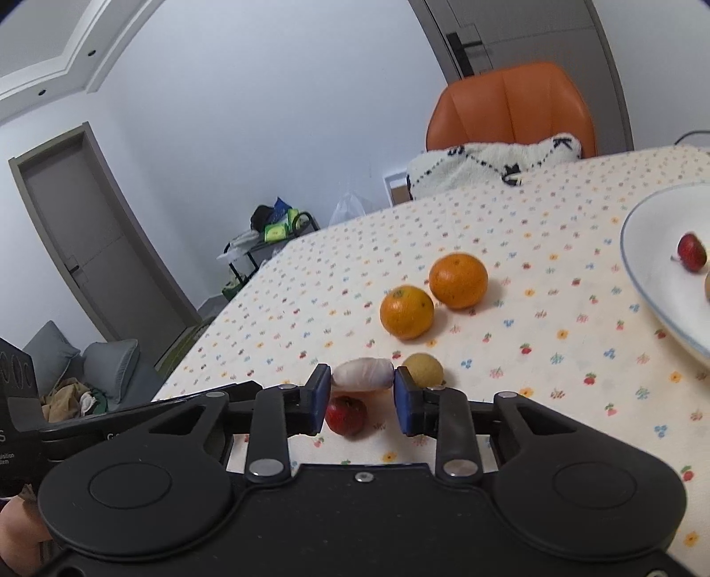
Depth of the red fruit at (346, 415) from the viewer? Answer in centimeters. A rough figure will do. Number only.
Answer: 18
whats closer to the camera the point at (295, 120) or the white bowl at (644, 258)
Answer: white bowl at (644, 258)
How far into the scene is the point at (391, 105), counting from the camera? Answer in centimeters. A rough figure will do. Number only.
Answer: 148
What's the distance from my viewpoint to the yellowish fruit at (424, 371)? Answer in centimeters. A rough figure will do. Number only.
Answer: 18
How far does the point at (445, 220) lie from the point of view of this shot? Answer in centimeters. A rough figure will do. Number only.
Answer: 39
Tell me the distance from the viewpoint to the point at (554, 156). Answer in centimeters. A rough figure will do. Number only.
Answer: 61
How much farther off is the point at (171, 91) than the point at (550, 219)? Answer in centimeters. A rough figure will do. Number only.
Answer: 137
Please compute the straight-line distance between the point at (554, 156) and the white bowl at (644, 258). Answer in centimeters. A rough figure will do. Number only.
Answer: 60
